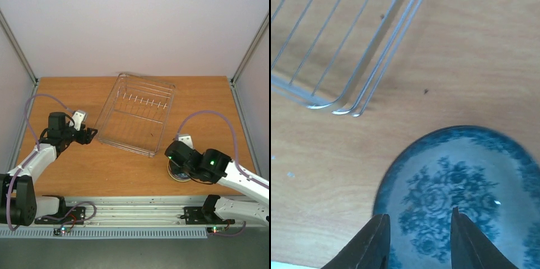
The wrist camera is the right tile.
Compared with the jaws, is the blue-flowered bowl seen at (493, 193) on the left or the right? Right, as far as I can tell.
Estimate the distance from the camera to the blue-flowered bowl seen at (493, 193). Around 0.182 m.
